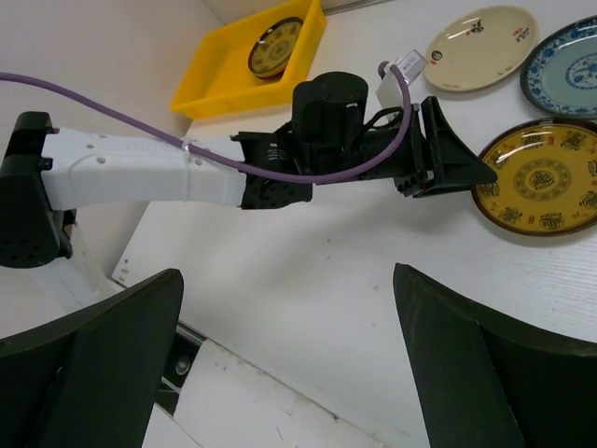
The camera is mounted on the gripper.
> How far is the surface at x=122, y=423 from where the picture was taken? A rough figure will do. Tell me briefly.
The camera is separated from the surface at x=122, y=423 by 0.10m.
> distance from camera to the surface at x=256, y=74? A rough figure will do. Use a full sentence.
In camera coordinates, the surface at x=256, y=74 has a depth of 0.79m.
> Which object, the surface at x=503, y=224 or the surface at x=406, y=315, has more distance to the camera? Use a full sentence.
Of the surface at x=503, y=224 and the surface at x=406, y=315, the camera is farther from the surface at x=503, y=224.
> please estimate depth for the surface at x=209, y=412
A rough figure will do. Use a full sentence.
Along the camera's viewing axis, the surface at x=209, y=412 is 0.53m out.
